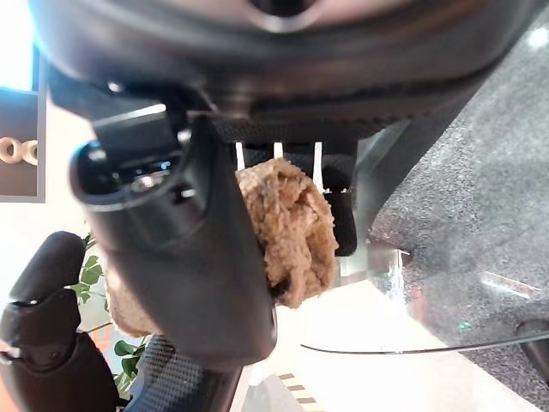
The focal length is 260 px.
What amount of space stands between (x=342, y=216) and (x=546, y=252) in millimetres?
511

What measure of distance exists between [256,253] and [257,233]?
0.011 meters

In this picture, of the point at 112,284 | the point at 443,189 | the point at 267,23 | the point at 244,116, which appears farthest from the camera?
the point at 443,189

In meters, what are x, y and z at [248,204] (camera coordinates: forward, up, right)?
(0.090, 0.003, -0.009)

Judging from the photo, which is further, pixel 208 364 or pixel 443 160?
pixel 443 160

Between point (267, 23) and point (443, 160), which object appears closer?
point (267, 23)

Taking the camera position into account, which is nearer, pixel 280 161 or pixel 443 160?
pixel 280 161

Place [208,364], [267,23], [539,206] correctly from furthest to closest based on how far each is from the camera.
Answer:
[539,206] > [208,364] > [267,23]

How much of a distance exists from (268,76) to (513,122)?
0.616 meters

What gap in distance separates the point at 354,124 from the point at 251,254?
4.9cm

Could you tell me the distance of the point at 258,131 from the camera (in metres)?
0.081

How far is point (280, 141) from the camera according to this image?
0.090 meters

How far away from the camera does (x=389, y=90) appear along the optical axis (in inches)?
2.08

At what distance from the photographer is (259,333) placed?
0.278ft

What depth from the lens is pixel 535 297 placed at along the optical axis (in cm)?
43.4

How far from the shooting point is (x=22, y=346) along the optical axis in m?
0.128

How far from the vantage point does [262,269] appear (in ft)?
0.277

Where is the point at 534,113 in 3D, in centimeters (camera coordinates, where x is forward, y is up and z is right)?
(43.9, 17.0, 44.9)

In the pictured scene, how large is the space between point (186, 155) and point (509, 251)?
609 mm

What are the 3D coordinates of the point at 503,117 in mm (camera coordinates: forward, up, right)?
(477, 177, 424)

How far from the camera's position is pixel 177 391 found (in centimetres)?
15.4

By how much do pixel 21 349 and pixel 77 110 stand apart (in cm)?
14.7

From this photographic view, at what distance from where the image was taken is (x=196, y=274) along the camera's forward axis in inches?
2.55
